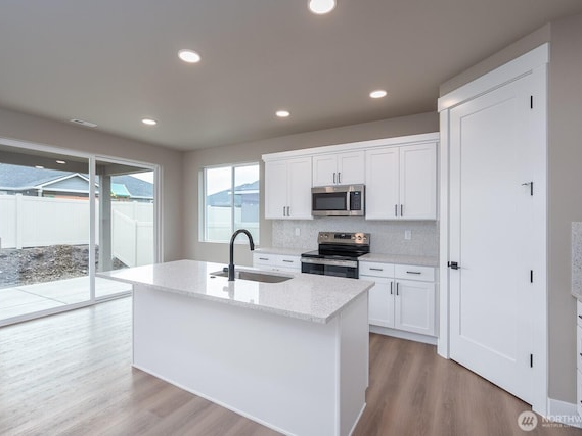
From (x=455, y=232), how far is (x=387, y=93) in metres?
1.57

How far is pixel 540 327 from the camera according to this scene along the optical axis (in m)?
2.11

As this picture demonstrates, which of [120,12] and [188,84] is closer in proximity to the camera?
[120,12]

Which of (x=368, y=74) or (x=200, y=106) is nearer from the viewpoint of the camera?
(x=368, y=74)

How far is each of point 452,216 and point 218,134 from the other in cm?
351

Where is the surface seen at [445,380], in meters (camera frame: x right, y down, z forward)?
(1.29, 1.36, 2.51)

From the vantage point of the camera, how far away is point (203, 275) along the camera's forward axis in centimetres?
240

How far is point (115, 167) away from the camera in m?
4.90

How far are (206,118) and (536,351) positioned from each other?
406cm

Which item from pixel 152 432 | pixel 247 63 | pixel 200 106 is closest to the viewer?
pixel 152 432

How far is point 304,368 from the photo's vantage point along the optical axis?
1.79 metres

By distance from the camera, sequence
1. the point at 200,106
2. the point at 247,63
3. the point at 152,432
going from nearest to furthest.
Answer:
the point at 152,432 < the point at 247,63 < the point at 200,106

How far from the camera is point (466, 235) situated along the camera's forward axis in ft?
8.85

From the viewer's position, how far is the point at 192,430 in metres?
1.89

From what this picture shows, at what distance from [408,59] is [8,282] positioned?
5225mm

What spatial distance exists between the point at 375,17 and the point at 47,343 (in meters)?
4.29

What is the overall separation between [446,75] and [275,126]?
2232 millimetres

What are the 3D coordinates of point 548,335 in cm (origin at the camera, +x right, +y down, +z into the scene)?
(175, 80, 206)

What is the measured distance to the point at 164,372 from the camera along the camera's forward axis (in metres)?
2.47

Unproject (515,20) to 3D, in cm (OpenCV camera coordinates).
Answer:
(149, -131, 201)

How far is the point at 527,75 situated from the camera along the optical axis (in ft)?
7.22

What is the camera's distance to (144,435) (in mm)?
1828
